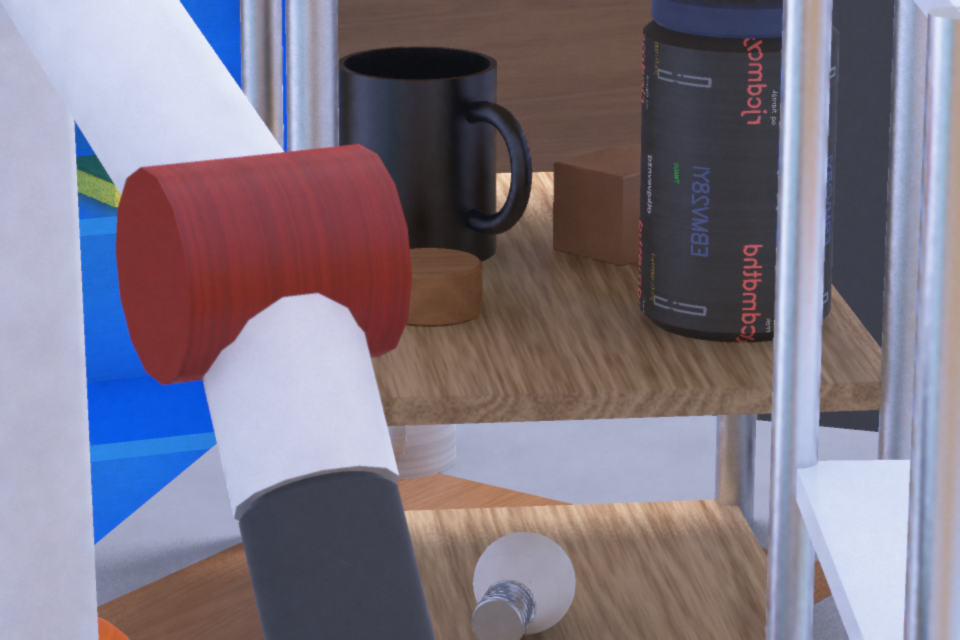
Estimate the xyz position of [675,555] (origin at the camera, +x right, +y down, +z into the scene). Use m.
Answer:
(0.100, 0.120, 1.833)

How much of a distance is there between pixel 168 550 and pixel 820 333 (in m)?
0.68

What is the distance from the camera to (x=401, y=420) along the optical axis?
4.893 feet

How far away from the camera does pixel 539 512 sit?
189.5cm

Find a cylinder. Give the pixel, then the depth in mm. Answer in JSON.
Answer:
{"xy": [444, 287], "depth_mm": 1580}

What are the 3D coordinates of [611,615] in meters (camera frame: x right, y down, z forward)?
(0.064, 0.144, 1.752)

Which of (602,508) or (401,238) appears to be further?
(602,508)

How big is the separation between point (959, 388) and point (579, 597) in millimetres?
826

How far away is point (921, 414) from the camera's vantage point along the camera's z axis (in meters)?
0.97

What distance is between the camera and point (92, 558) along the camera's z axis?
122.8 centimetres

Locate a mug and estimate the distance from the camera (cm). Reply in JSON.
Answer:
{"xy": [437, 141], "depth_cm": 165.6}

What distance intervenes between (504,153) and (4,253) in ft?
10.78

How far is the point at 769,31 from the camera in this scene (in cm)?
152.3

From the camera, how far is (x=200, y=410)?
3596 millimetres

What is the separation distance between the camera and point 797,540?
1286 mm

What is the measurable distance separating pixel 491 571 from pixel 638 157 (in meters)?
0.21

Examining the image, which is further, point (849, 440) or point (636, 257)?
point (849, 440)

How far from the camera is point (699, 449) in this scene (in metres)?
2.04

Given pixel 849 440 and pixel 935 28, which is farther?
pixel 849 440
